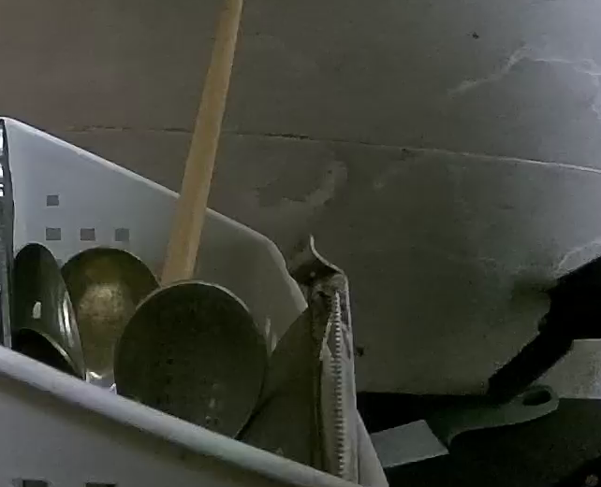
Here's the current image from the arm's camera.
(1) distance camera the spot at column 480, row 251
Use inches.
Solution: 14.9 inches
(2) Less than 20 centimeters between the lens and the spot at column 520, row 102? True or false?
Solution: false
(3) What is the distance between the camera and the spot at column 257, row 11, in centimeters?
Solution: 32.3 centimeters
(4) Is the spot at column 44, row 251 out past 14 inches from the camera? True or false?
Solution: false
